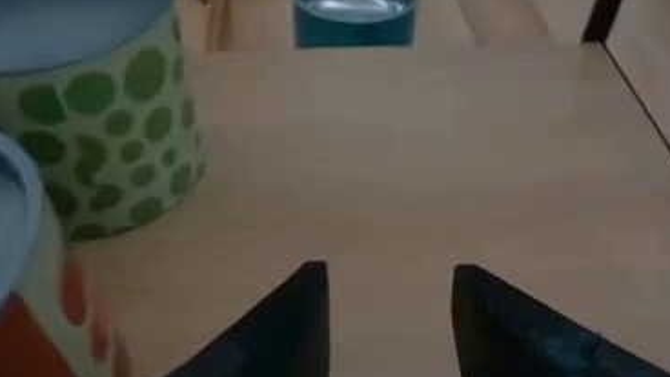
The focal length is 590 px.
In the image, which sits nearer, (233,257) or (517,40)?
(233,257)

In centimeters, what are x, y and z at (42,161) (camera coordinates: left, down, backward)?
(7.1, -0.7, -14.4)

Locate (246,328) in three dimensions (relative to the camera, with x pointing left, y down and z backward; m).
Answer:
(0.011, 0.018, -0.077)

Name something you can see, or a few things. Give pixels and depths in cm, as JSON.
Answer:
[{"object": "single can", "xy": [354, 2], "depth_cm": 29.1}]

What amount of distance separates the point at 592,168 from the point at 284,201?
100mm

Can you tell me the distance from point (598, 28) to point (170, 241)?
0.638 ft

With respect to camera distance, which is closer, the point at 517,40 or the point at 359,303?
the point at 359,303

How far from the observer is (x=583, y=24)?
33.4cm

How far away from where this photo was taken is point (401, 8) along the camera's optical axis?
0.948 feet

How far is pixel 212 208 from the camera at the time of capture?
0.176 m

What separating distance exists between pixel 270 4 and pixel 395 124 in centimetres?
18.2

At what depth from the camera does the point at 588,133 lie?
20.0 centimetres

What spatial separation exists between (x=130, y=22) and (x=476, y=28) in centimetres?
22.6

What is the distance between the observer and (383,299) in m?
0.154

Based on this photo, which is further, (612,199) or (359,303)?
(612,199)

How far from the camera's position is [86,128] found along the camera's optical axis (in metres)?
0.142

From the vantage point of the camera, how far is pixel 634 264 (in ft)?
0.531

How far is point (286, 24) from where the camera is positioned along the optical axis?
13.30 inches
